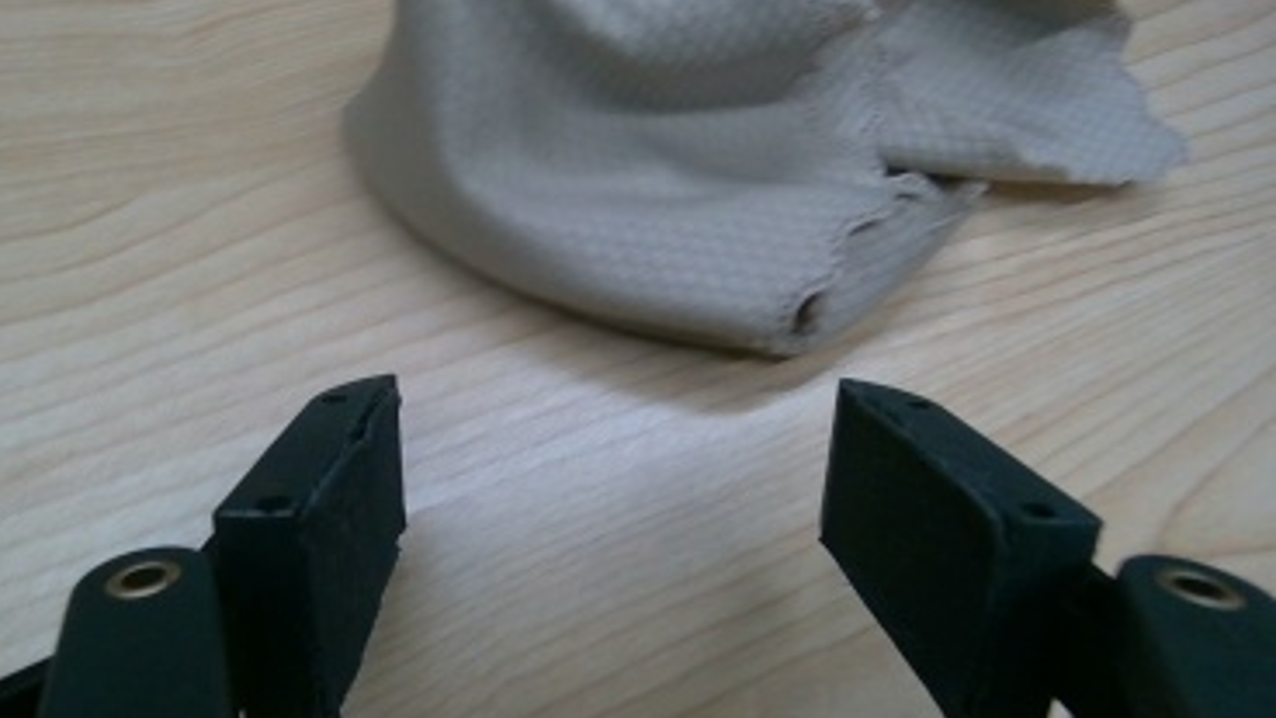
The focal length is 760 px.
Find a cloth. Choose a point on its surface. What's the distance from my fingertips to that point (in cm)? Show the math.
Where the fingertips would meet: at (605, 439), depth ≈ 11.4 cm
Cloth: at (726, 164), depth ≈ 14.1 cm
Ahead = object depth − fingertip depth = 14.1 − 11.4 = 2.7 cm
Right of the fingertips ≈ 2.5 cm
Down from the fingertips ≈ -5.0 cm
Distance = √(ahead² + right² + down²) = √(2.7² + 2.5² + (-5.0)²) = 6.2 cm
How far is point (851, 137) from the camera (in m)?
0.153
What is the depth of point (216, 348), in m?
0.126
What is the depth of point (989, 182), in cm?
16.4
